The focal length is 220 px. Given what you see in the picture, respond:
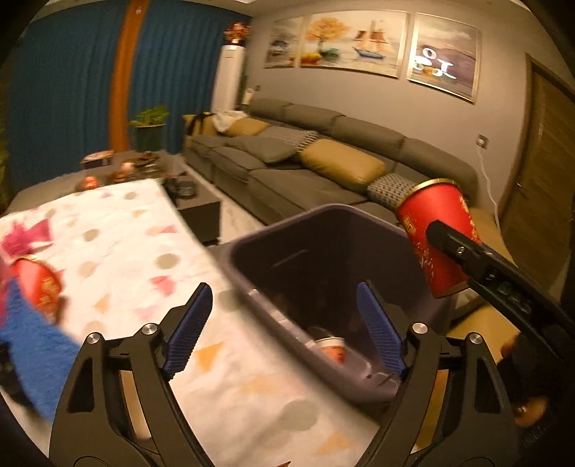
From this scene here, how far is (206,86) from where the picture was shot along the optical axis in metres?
2.563

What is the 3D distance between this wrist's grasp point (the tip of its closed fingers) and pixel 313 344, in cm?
4.8

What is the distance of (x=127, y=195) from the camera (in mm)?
349

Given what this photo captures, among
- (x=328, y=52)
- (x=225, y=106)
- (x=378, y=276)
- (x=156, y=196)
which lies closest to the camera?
(x=378, y=276)

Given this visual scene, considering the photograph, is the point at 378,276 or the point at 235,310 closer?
the point at 235,310

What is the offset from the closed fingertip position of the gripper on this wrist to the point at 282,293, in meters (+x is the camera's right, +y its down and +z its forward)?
(-0.003, 0.059, 0.180)

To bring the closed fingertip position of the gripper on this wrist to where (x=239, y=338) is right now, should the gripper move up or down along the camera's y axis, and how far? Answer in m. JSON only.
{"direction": "down", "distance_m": 0.064}

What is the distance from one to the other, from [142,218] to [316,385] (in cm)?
33.2

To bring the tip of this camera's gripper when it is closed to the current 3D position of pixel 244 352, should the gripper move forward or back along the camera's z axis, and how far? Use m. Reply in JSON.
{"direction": "forward", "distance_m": 0.037}

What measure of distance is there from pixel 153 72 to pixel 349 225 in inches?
124.37

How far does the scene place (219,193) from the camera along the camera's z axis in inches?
73.64

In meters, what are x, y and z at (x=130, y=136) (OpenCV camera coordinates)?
(-2.029, -1.218, 2.180)

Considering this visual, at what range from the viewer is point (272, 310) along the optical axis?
160 millimetres

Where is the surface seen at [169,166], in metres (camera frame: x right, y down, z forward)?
(-0.705, -0.379, 1.168)

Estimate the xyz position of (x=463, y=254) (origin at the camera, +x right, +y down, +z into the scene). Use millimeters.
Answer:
(109, 15, 101)

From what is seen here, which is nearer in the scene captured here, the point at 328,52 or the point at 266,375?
the point at 266,375

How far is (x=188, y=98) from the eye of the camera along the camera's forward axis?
8.159ft

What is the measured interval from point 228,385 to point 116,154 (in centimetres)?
186.0

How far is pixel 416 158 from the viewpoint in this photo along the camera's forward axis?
131.7cm

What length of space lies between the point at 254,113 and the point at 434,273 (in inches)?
108.69

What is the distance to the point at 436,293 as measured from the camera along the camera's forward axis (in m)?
0.134

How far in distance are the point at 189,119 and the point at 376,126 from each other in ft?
6.592

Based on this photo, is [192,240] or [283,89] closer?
[192,240]

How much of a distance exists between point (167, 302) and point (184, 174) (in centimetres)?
105.4

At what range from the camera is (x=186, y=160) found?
7.706 feet

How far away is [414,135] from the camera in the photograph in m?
1.428

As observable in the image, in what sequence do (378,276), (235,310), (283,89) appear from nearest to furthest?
(235,310) → (378,276) → (283,89)
